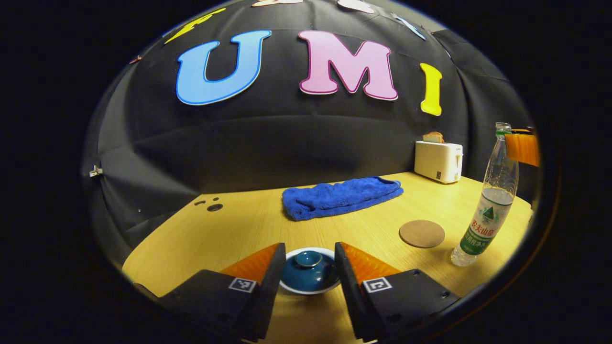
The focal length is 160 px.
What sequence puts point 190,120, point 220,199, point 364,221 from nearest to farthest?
point 364,221 < point 190,120 < point 220,199

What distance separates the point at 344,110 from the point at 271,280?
487 mm

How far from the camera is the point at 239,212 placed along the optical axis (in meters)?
0.385

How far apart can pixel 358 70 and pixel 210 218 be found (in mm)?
673

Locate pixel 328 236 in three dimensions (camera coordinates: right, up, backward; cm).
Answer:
(4.2, -12.9, -26.1)

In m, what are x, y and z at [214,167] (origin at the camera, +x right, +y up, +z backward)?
(-0.312, 0.029, -0.458)

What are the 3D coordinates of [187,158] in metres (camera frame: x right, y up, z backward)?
(-0.415, 0.066, -0.414)

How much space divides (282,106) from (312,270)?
1.427 ft

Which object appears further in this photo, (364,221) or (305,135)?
(305,135)

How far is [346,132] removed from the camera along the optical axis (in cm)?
46.4

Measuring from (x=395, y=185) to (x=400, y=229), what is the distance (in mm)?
196

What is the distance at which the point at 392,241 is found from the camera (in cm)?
21.0

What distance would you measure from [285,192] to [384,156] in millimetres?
396

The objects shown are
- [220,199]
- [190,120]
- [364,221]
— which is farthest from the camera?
[220,199]

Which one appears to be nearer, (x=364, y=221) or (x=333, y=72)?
(x=364, y=221)

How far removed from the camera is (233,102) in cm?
36.0

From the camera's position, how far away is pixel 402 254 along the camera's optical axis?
17.3cm

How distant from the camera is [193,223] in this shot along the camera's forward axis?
0.315 meters

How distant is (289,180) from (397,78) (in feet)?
1.972

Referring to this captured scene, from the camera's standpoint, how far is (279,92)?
0.375 metres

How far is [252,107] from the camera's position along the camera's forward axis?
382 mm

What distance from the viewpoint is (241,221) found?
0.339m
